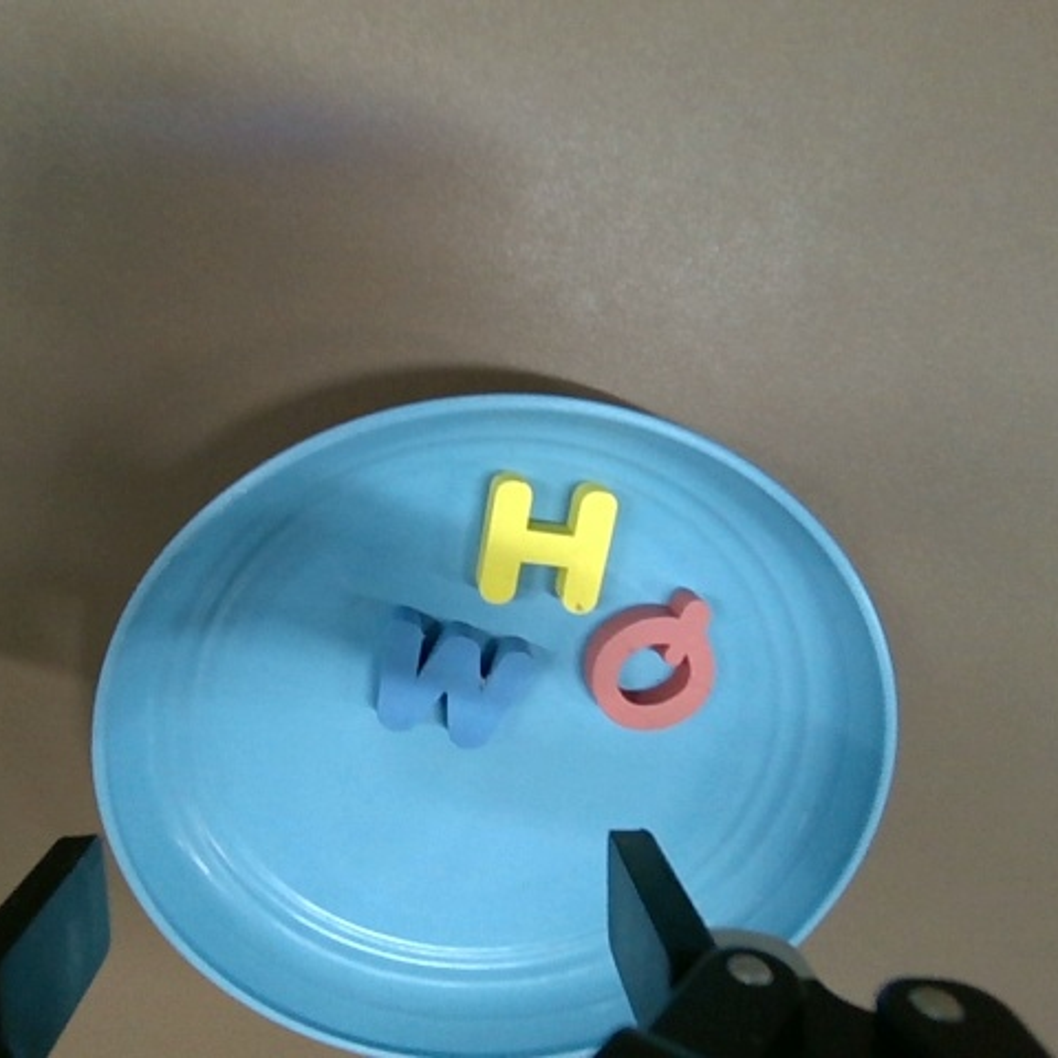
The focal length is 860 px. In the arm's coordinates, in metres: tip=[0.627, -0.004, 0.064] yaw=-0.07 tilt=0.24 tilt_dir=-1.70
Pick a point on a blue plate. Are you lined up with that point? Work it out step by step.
Blue plate: at (393, 891)
Spot straight below the gripper: (372, 689)
Gap right in the image ≈ 0.004 m
Gap up in the image ≈ -0.068 m
Image right, in the arm's axes = (cos(yaw), sin(yaw)) = (cos(-0.07), sin(-0.07)) = (0.998, -0.070)
Image up, in the arm's axes = (-sin(yaw), cos(yaw)) = (0.070, 0.998)
Move = gap right × image right + gap up × image up = 0.004 × (0.998, -0.070) + (-0.068) × (0.070, 0.998) = (-0.001, -0.068) m
Goal = tip + move = (0.627, -0.004) + (-0.001, -0.068) = (0.626, -0.072) m
Length of the move = √((-0.001)² + (-0.068)²) = 0.068 m
Lined up (within 0.02 m)? 0.068 ≥ 0.02, so no
